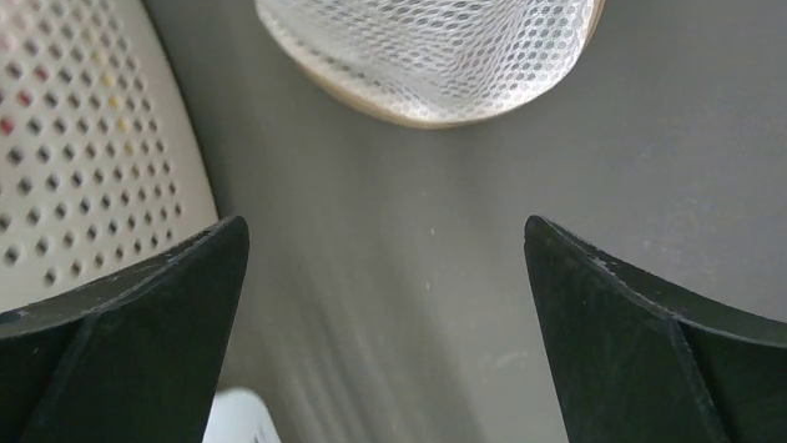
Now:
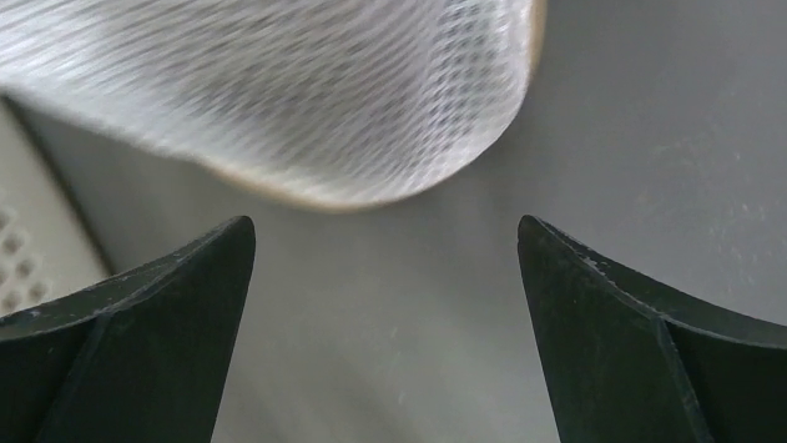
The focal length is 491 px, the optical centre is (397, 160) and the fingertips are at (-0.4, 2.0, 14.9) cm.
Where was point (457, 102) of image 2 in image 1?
[529, 53]
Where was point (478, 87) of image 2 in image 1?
[548, 44]
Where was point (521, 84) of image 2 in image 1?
[577, 51]
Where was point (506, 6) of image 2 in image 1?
out of view
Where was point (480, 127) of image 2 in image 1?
[541, 76]
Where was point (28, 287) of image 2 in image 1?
[147, 119]
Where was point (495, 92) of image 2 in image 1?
[559, 51]
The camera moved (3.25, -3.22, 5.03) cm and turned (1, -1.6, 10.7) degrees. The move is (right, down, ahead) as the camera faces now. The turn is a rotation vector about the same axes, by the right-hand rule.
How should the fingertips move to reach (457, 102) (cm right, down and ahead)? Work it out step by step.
Match in image 1: (529, 53)
Lens distortion: small
Without the rotation = (529, 53) rotated by (-1, 1.6, -10.7) degrees = (522, 37)
Disparity in x = 522 - 457 = 65 px
Pixels from centre = 522 - 397 = 125 px
Depth = (focal length * move right - pixels from centre * move ahead) / disparity = (491 * 3.25 - 125 * 5.03) / 65 = (1595.75 - 628.75) / 65 = 967 / 65 = 14.9 cm
Right of the camera = (x - centre x) * depth / focal length = (457 - 397) * 14.9 / 491 = 1.8 cm
Down from the camera = (y - centre y) * depth / focal length = (102 - 160) * 14.9 / 491 = -1.8 cm
Offset = (right, down, depth) - fingertips = (1.8, -1.8, 14.9) - (-0.4, 2.0, 14.9) = (2.2, -3.8, 0.0) cm
Between the fingers? no
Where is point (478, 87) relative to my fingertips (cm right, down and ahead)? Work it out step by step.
Match in image 1: (548, 44)
Lens distortion: small
Without the rotation = (548, 44) rotated by (-1, 1.6, -10.7) degrees = (539, 25)
Disparity in y = 25 - 87 = -62 px
Pixels from centre = 25 - 160 = -135 px
Depth = (focal length * move down - pixels from centre * move ahead) / disparity = (491 * (-3.22) - (-135) * 5.03) / (-62) = (-1581.02 - (-679.05)) / (-62) = -901.97 / (-62) = 14.5 cm
Right of the camera = (x - centre x) * depth / focal length = (478 - 397) * 14.5 / 491 = 2.4 cm
Down from the camera = (y - centre y) * depth / focal length = (87 - 160) * 14.5 / 491 = -2.2 cm
Offset = (right, down, depth) - fingertips = (2.4, -2.2, 14.5) - (-0.4, 2.0, 14.9) = (2.8, -4.2, -0.4) cm
Between the fingers? no
